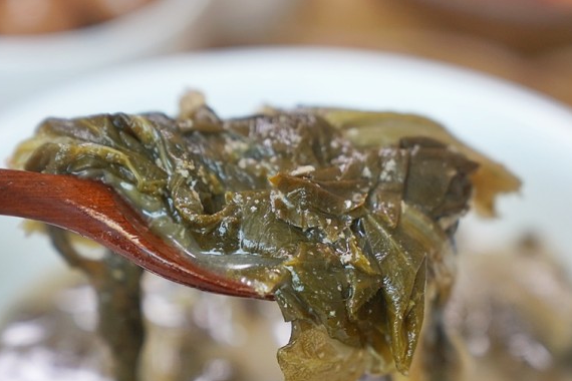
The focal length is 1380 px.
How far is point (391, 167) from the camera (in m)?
0.201
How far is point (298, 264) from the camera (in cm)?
18.9
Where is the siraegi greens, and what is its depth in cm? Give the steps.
Position in the image: (302, 226)
Endpoints: (45, 121), (443, 298)
Size in pixels = √((443 - 45)² + (298 - 121)²) = 436 px
True size ≈ 6.2 cm
Depth = focal length · true size / size in pixels = 1380 · 6.2 / 436 = 19.6 cm
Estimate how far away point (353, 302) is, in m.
0.189
